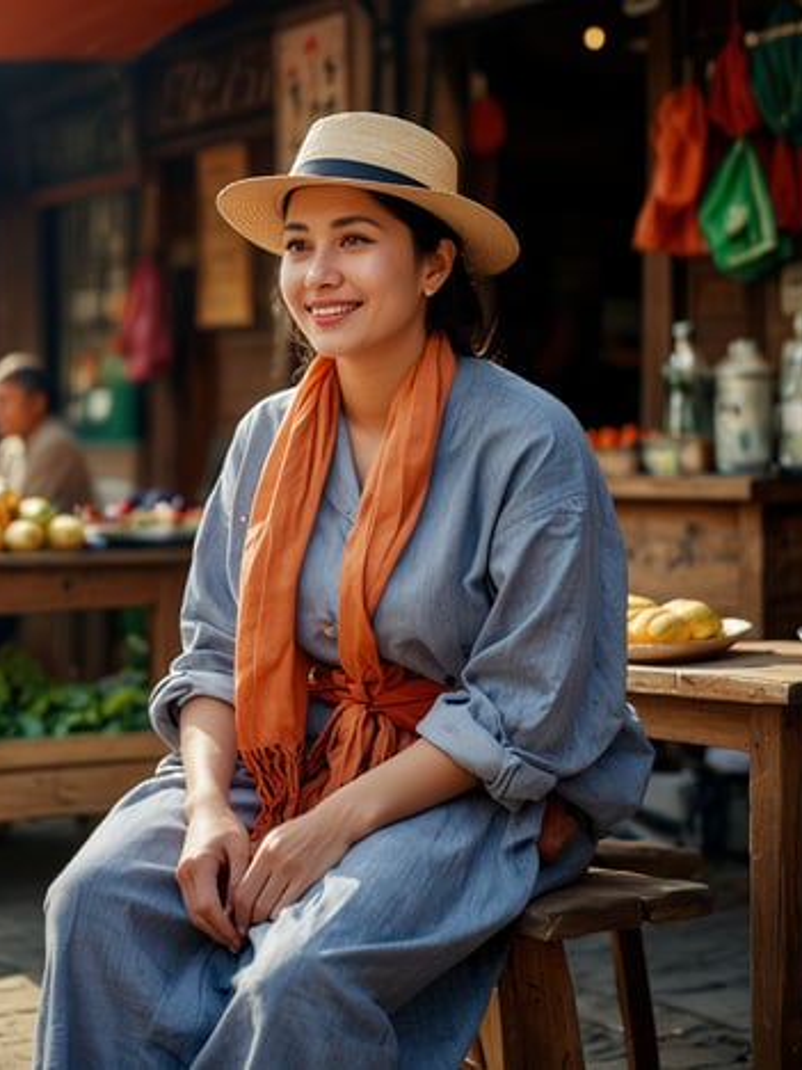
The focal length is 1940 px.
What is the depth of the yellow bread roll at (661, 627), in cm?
367.6
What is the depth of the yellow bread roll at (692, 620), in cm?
368.4
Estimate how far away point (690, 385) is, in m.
6.273
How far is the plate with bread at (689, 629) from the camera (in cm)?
366.6
